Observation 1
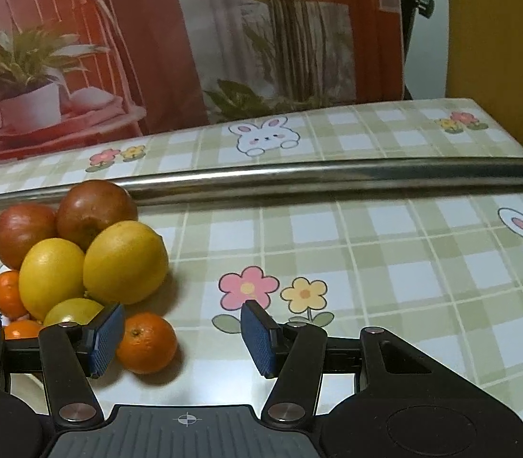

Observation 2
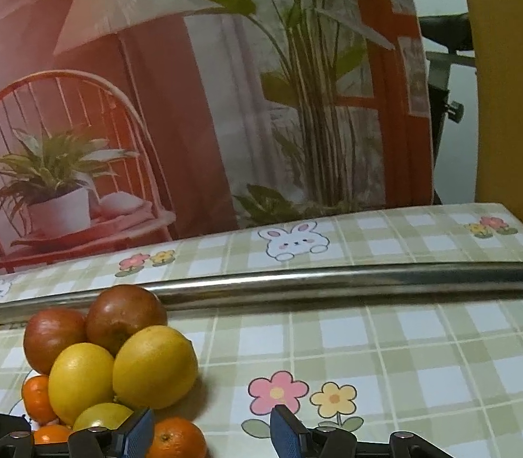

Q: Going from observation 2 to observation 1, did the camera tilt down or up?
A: Down
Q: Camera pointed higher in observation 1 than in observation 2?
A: No
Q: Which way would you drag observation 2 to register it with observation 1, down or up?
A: Up
